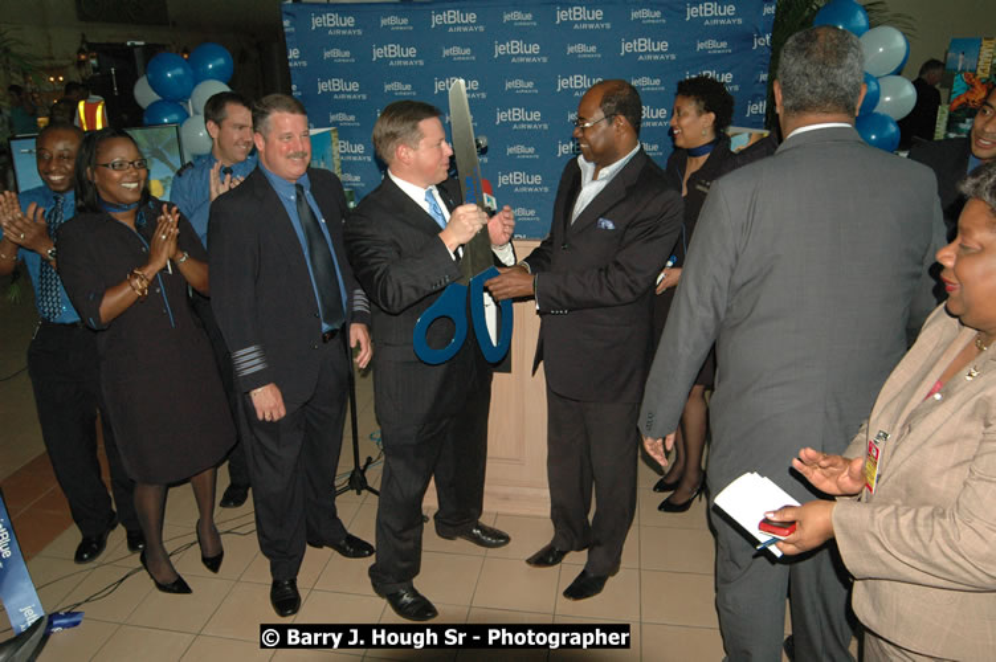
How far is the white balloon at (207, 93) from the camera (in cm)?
505.5
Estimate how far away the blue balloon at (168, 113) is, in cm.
518.4
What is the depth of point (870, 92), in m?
5.129
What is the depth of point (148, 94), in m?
5.551
